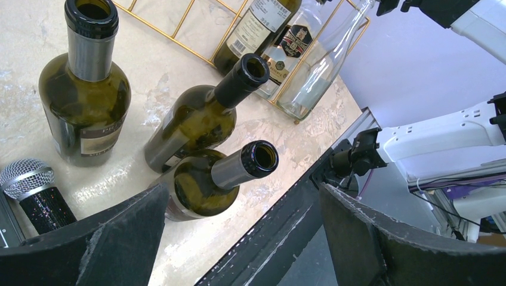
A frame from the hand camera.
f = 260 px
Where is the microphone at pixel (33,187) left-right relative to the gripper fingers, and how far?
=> 0.260 m to the left.
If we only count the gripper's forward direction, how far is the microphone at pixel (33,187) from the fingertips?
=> Approx. 0.084 m.
